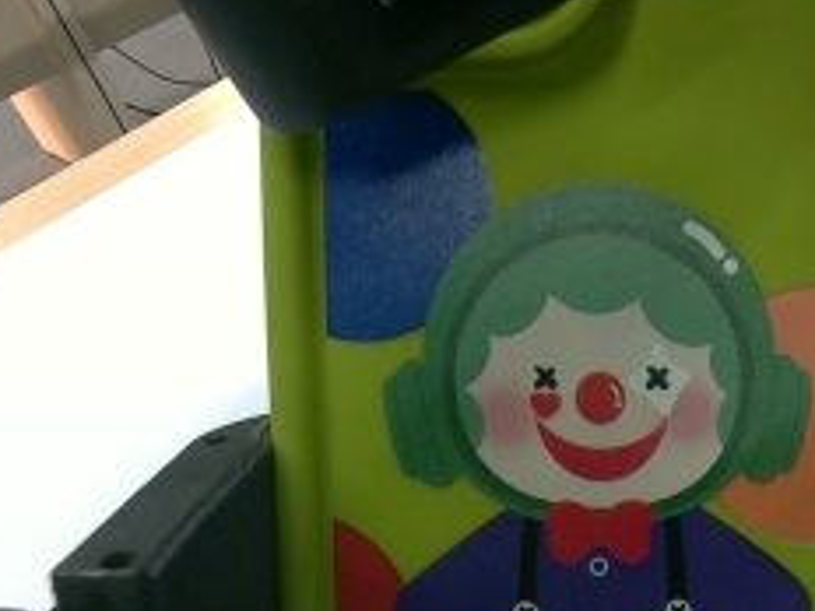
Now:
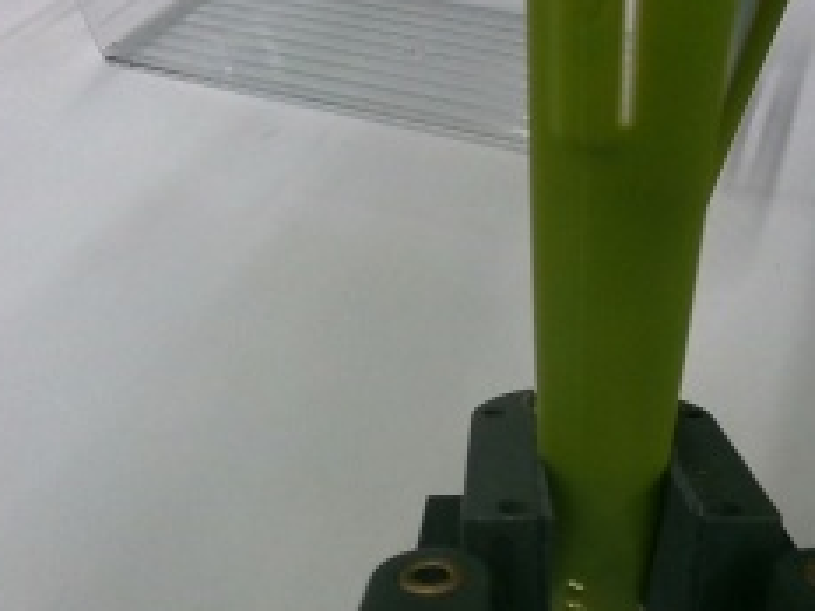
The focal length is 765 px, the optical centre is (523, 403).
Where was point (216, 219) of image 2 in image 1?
hidden
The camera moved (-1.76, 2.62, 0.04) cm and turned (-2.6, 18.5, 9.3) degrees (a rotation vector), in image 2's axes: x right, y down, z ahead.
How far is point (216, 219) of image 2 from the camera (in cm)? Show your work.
In image 1: hidden, so can't triangulate
Estimated depth ≈ 25.5 cm
